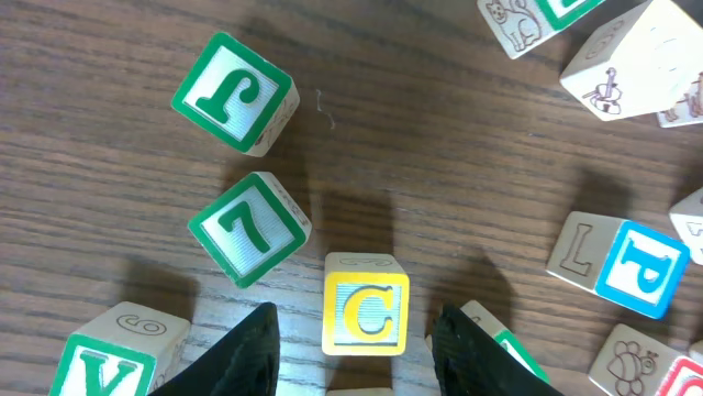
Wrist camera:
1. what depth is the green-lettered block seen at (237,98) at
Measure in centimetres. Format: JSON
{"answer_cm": 11.6}
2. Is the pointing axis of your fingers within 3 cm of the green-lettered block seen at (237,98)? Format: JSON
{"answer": false}
